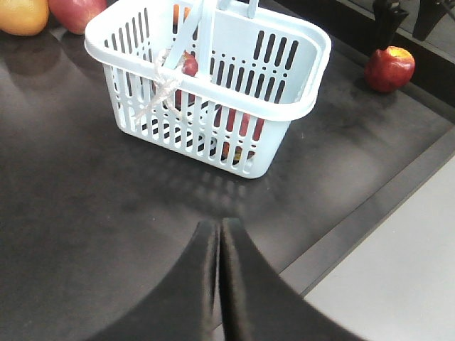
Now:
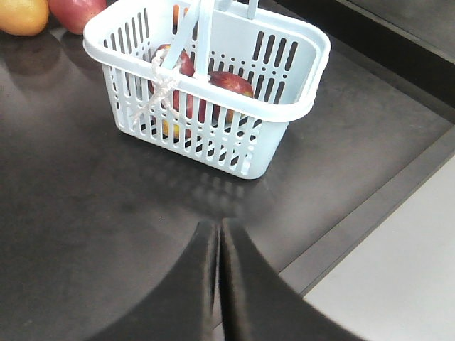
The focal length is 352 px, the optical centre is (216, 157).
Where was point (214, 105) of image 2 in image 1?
[216, 104]
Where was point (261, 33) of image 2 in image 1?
[261, 32]
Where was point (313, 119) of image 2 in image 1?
[314, 119]
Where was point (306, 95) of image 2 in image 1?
[308, 94]
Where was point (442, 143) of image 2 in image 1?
[443, 142]
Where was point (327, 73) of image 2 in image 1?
[328, 73]
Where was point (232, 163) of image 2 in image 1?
[234, 163]
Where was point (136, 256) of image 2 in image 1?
[136, 256]
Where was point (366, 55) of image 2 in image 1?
[366, 55]
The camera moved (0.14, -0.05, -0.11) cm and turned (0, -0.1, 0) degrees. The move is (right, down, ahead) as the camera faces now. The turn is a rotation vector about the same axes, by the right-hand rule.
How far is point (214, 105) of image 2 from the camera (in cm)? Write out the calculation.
In image 1: (216, 104)
Lens distortion: small
With the camera's turn undone = (216, 104) rotated by (0, 0.1, 0) degrees = (217, 104)
Disparity in x = 217 - 214 = 3 px, too small to triangulate
Depth ~ 39.3 cm
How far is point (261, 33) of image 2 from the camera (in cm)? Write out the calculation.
In image 1: (261, 32)
Lens distortion: small
With the camera's turn undone = (261, 32) rotated by (0, 0.1, 0) degrees = (262, 32)
Disparity in x = 262 - 261 = 1 px, too small to triangulate
Depth ~ 54.5 cm
